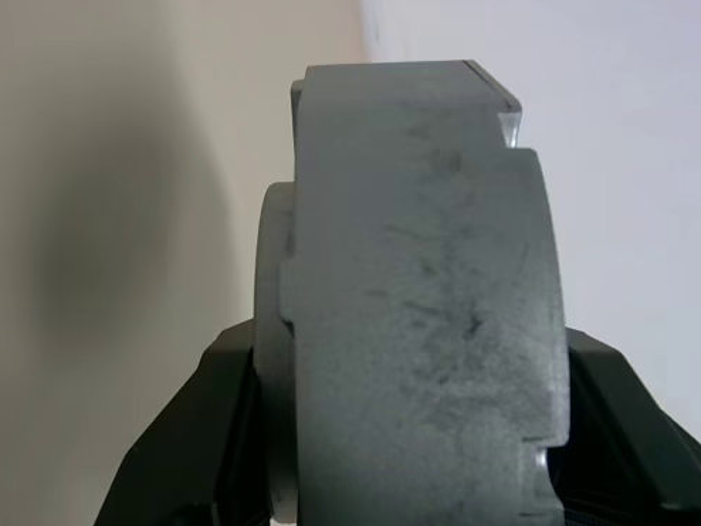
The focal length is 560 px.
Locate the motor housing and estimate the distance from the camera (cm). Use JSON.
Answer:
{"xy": [420, 356], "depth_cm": 6.0}

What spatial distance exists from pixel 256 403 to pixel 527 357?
0.109ft

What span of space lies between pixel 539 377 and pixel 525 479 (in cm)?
1.1

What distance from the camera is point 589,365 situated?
7.0cm

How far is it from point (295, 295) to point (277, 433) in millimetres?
20

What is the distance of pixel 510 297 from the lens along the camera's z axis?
0.063 meters

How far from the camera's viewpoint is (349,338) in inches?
2.40

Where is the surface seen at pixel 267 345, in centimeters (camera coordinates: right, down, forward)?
(-1.1, 1.1, 7.1)

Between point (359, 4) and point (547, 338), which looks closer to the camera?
point (547, 338)

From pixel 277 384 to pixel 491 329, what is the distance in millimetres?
28

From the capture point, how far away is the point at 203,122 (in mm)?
194

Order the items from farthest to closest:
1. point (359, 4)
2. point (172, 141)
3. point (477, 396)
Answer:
1. point (359, 4)
2. point (172, 141)
3. point (477, 396)

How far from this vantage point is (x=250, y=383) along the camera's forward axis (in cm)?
7.1

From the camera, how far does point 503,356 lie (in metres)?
0.061

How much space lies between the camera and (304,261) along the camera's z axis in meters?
0.064

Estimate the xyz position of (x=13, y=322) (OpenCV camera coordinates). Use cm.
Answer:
(-6.1, 1.1, 9.9)

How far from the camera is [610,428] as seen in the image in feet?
0.204

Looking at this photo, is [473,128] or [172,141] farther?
[172,141]
